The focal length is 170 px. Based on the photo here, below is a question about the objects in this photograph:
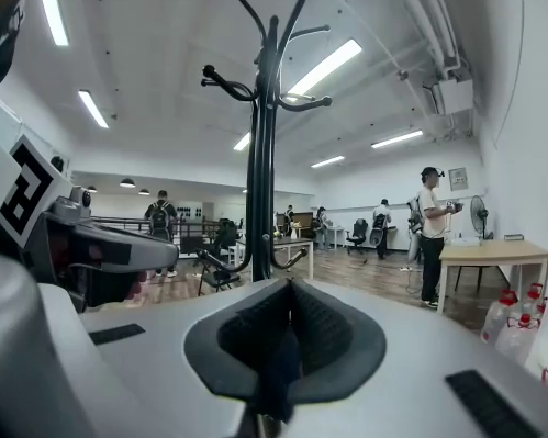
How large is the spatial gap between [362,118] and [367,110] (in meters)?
0.318

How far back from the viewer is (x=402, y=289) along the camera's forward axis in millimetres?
2238

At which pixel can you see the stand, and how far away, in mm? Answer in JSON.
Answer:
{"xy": [259, 132], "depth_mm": 291}

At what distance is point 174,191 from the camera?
499.4cm

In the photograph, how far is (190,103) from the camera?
10.063 ft

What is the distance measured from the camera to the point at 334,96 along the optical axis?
2.663 metres

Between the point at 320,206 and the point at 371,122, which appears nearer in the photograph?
the point at 371,122

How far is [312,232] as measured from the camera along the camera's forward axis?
20.959 feet

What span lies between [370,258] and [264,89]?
5142 mm

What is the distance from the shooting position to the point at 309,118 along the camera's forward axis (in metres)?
3.520

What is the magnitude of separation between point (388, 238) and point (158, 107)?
7457mm

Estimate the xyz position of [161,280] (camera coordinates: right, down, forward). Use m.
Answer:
(-2.237, 1.263, 3.013)

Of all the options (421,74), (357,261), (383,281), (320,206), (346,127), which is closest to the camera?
(421,74)

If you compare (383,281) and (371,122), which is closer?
(383,281)

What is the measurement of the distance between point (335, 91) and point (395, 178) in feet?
10.905

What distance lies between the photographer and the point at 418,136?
3165 mm

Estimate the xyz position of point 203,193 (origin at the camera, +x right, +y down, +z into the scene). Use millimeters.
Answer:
(-2339, -794, 5321)

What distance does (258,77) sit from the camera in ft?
0.946
